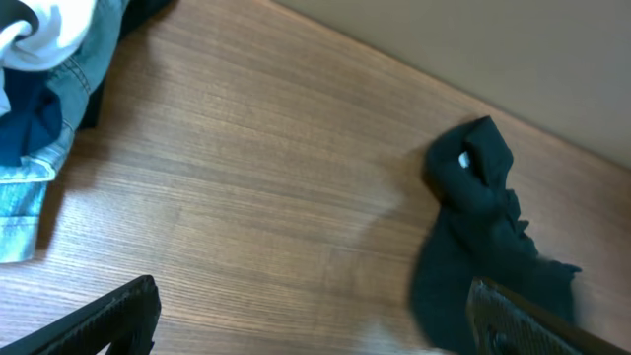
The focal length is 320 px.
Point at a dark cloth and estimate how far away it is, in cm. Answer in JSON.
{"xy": [32, 123], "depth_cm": 21.9}
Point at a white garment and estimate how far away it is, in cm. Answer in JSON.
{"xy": [34, 54], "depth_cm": 20.6}
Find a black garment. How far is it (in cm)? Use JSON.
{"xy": [478, 246], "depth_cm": 43.4}
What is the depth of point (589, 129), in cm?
53.0
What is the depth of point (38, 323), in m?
0.26
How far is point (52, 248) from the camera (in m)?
0.27
